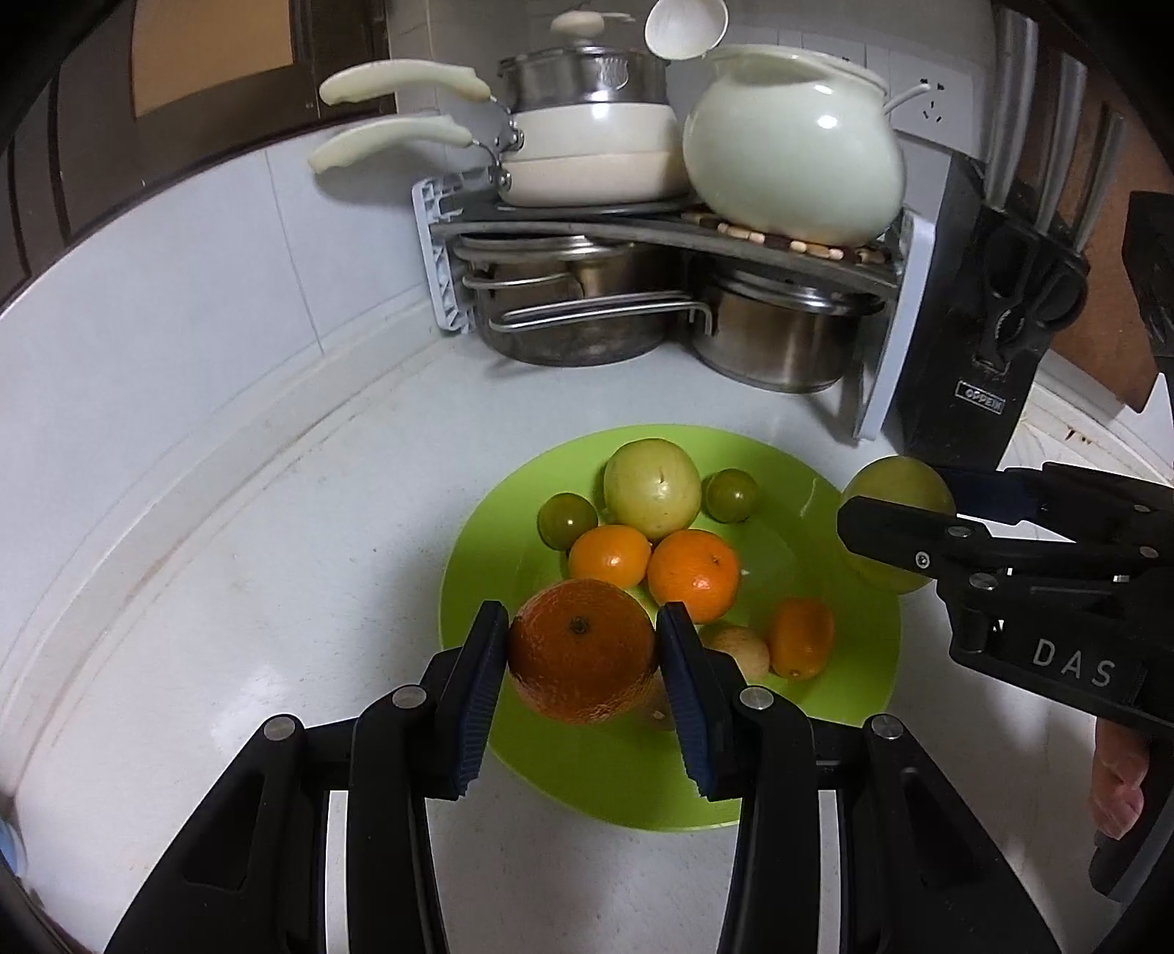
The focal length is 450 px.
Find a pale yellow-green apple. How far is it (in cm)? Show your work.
Pixel: (651, 488)
Edge pixels: (652, 438), (652, 541)
Span in pixels = 541 − 438 = 103 px
Real span ≈ 4.9 cm
Distance from the camera = focal length × real span / span in pixels = 450 × 4.9 / 103 = 21.4 cm
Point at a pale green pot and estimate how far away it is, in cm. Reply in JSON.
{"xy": [795, 141], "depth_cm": 16.9}
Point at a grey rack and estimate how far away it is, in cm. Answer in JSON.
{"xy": [660, 235], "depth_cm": 25.2}
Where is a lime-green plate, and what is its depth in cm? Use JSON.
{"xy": [842, 660], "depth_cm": 16.5}
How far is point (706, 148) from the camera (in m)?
0.205
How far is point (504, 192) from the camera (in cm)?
30.3
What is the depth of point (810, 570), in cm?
20.7
